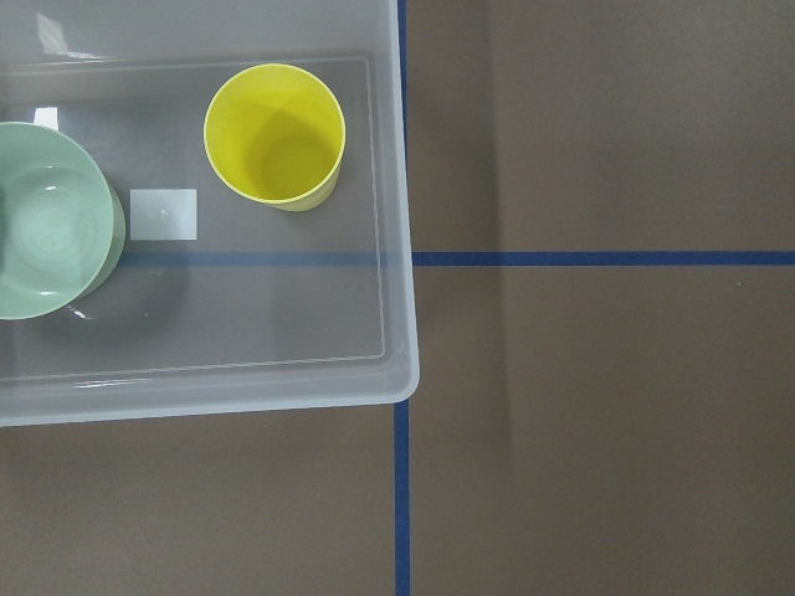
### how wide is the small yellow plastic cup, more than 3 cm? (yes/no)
yes

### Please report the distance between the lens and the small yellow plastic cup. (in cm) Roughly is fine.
38 cm

